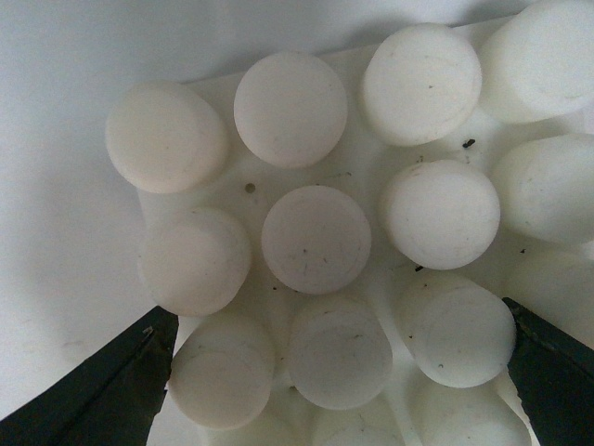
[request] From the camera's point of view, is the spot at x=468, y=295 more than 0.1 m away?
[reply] nope
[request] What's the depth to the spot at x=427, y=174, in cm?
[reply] roughly 8.4 cm
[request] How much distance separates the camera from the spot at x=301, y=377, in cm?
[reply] roughly 8.9 cm
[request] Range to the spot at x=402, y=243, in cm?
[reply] roughly 8.7 cm
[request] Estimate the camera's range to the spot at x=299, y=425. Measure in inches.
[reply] roughly 4.3 in
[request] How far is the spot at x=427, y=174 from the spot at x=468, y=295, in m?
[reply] roughly 0.030 m
